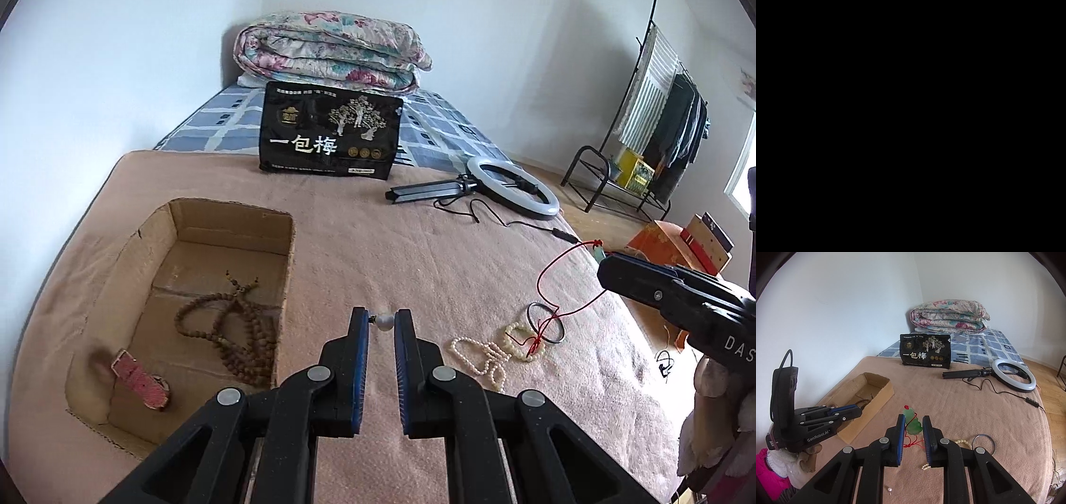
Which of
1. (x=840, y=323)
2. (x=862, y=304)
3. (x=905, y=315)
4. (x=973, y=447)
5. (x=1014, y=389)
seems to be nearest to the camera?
(x=973, y=447)

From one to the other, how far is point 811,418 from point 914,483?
244 millimetres

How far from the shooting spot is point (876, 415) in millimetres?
371

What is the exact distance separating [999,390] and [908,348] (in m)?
0.435

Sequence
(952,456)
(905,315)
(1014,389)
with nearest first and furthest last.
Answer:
(952,456)
(1014,389)
(905,315)

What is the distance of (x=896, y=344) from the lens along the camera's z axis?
919 mm

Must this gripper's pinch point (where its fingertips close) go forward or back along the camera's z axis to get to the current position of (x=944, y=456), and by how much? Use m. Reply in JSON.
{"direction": "back", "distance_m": 0.065}

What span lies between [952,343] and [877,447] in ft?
2.843

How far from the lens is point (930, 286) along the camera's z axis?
1110 millimetres

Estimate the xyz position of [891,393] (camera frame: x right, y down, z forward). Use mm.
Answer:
(-72, 25, 423)

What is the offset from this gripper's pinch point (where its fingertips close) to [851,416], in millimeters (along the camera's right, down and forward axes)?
(-102, 14, 48)

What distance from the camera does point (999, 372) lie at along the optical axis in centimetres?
40.0

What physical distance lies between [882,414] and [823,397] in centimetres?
40.5

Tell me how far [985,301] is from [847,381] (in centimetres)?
162.0

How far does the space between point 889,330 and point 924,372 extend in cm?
59.5

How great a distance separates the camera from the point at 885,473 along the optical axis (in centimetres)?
22.4

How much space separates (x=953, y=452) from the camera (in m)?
0.062

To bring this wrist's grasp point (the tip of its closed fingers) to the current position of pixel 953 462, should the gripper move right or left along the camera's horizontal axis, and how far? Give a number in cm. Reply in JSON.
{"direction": "right", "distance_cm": 2.2}

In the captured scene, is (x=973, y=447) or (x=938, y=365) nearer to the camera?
(x=973, y=447)

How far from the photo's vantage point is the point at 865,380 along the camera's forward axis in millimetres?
501

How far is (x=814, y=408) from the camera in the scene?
166 millimetres

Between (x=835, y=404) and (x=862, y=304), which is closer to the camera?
(x=835, y=404)

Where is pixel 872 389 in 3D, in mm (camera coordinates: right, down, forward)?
(-165, 11, 474)

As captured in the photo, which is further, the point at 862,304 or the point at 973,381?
the point at 862,304

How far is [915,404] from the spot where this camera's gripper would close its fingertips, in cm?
25.9

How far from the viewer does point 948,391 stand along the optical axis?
0.410 m

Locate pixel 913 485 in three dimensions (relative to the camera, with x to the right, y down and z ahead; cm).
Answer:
(0.3, 21.7, 19.6)
